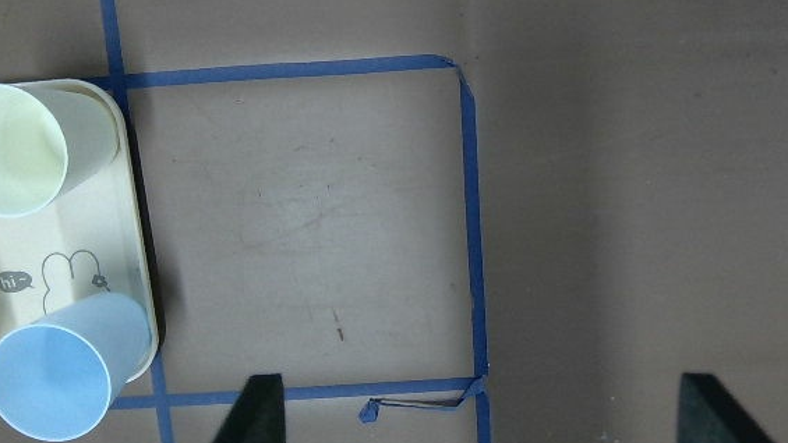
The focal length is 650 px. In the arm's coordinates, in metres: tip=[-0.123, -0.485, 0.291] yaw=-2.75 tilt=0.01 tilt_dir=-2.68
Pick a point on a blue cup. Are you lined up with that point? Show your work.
Blue cup: pixel (57, 371)
Spot straight below the gripper: (455, 188)
Error right in the image ≈ -0.276 m
Error up in the image ≈ -0.115 m
Image right, in the arm's axes = (cos(yaw), sin(yaw)) = (cos(-2.75), sin(-2.75)) = (-0.924, -0.382)
Image up, in the arm's axes = (-sin(yaw), cos(yaw)) = (0.382, -0.924)
Move = error right × image right + error up × image up = -0.276 × (-0.924, -0.382) + (-0.115) × (0.382, -0.924) = (0.211, 0.212) m
New position = tip + move = (-0.123, -0.485) + (0.211, 0.212) = (0.088, -0.273) m
Length of the move = √(0.211² + 0.212²) = 0.299 m
Lined up (within 0.02 m)? 0.299 ≥ 0.02, so no
